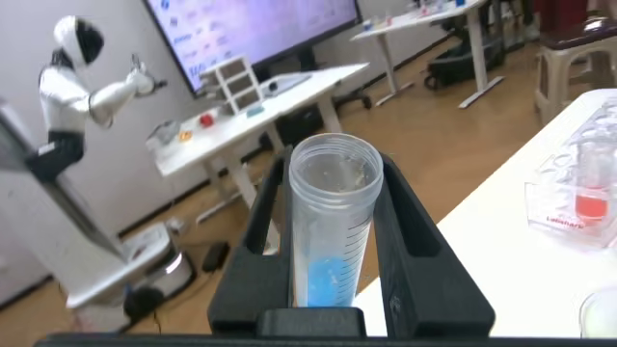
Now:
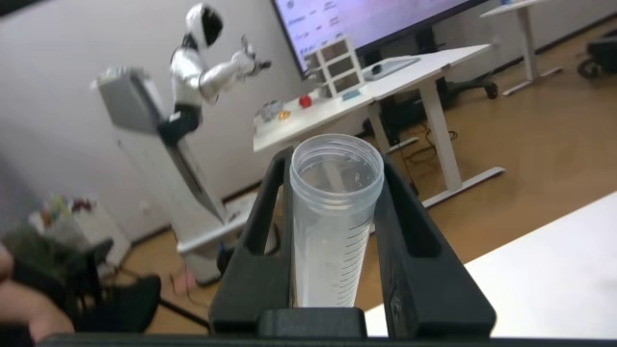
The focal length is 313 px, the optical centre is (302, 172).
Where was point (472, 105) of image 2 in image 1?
[354, 116]
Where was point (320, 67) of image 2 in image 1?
[220, 86]
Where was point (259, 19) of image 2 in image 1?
[139, 36]
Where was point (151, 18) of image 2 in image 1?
out of view
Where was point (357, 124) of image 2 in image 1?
[255, 141]
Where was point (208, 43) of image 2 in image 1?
[87, 61]
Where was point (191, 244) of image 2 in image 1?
[87, 294]
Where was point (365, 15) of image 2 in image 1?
[252, 36]
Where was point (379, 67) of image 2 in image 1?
[275, 84]
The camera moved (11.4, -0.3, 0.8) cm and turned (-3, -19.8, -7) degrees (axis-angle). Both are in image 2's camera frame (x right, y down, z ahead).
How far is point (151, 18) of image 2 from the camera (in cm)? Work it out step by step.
Match in image 1: out of view, so can't triangulate
Depth ≈ 263.4 cm
